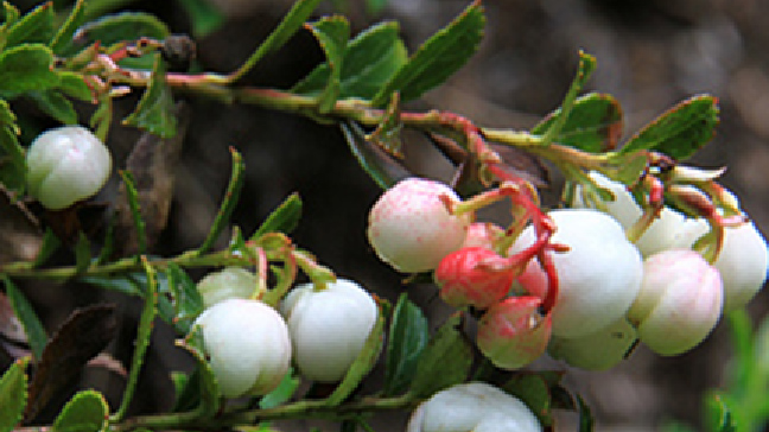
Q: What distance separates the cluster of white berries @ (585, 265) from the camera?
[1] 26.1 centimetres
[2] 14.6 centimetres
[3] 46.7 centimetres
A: [2] 14.6 centimetres
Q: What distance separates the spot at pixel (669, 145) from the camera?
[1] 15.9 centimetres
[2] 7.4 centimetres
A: [1] 15.9 centimetres
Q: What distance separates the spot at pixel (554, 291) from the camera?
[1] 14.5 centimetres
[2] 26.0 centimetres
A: [1] 14.5 centimetres
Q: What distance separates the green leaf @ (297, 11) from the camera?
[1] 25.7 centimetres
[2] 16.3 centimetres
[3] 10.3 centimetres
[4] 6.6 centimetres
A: [2] 16.3 centimetres
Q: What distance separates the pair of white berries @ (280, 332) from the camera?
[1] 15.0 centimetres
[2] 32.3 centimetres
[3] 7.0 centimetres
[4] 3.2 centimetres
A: [1] 15.0 centimetres
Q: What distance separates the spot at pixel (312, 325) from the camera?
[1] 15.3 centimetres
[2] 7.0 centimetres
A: [1] 15.3 centimetres
